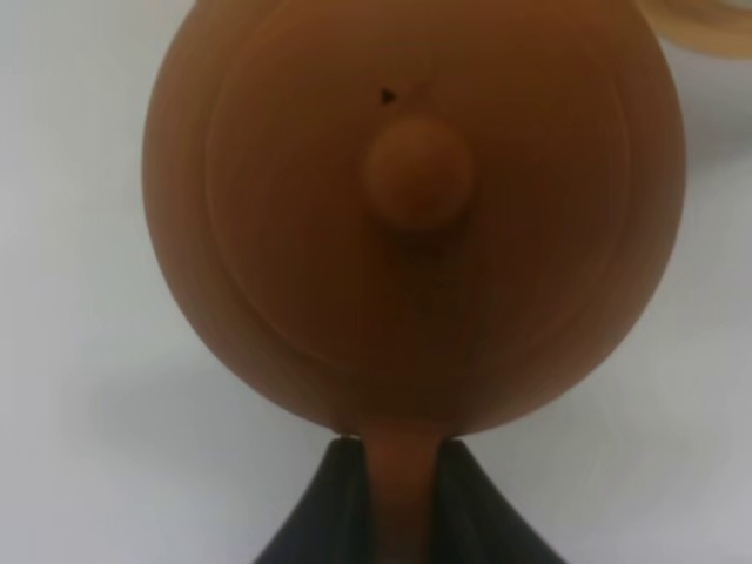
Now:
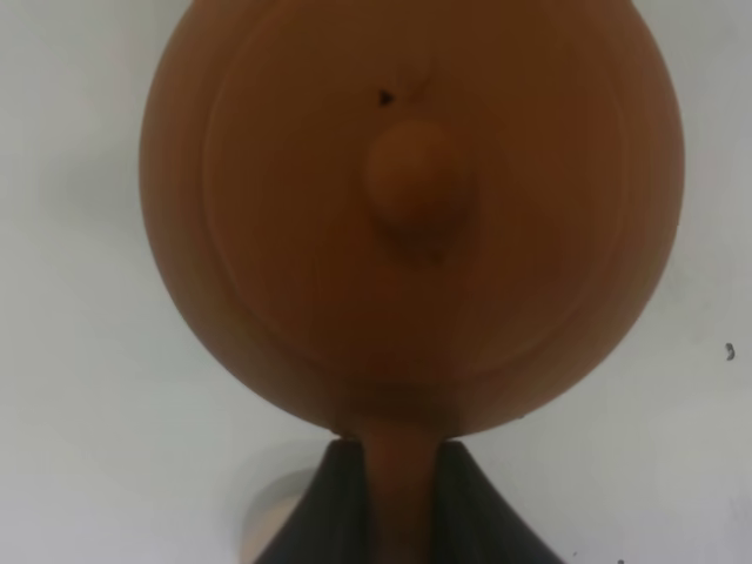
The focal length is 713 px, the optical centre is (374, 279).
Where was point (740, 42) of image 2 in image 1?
out of view
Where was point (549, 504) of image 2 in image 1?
out of view
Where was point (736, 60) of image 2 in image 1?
out of view
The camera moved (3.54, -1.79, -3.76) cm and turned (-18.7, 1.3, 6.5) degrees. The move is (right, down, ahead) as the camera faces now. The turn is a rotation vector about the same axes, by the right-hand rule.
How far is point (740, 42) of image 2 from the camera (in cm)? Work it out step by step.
Same point in image 1: out of view, so can't triangulate
Depth by eye ≈ 16.6 cm
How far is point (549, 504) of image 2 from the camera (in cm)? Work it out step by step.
Same point in image 1: out of view, so can't triangulate
Depth by eye ≈ 24.5 cm
